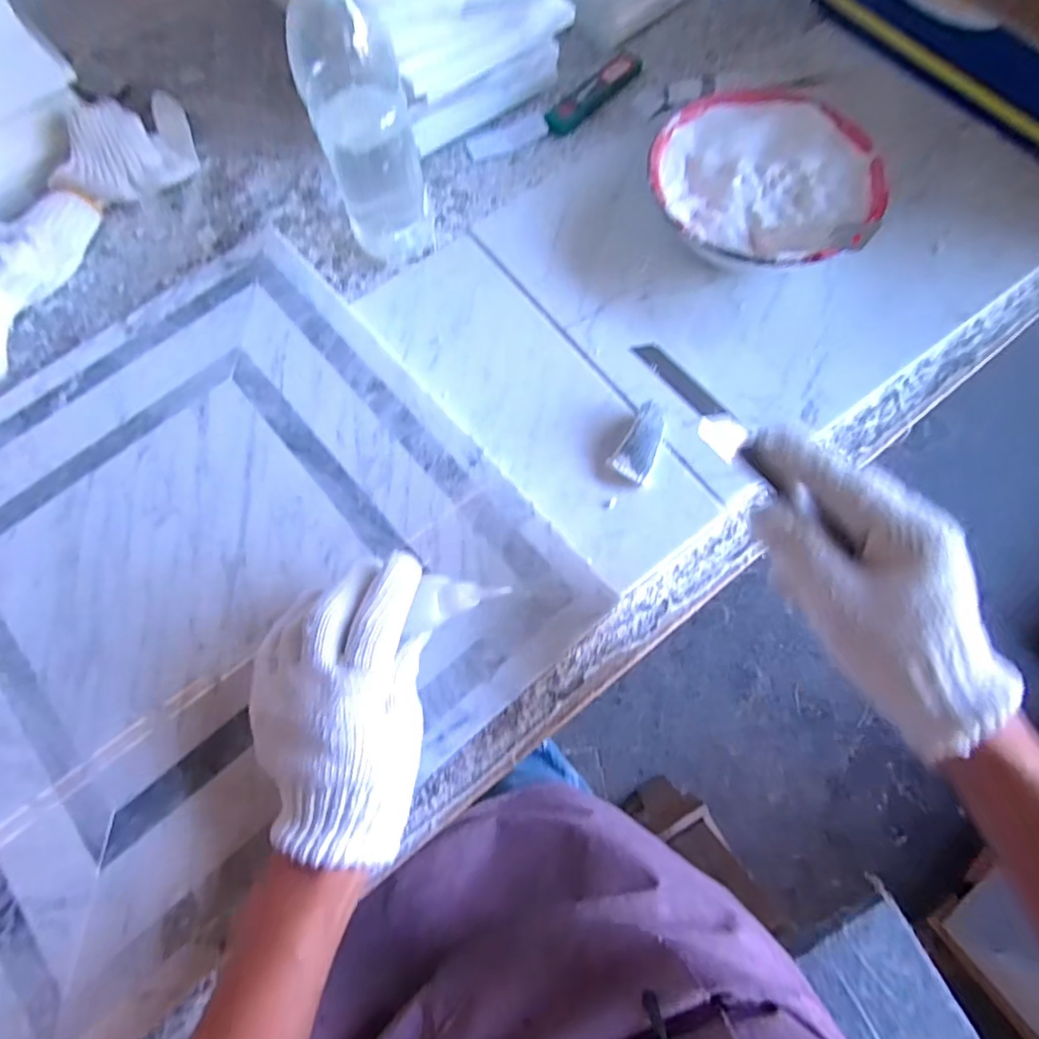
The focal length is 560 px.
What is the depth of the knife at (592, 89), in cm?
52.0
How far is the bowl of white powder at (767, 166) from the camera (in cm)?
43.7
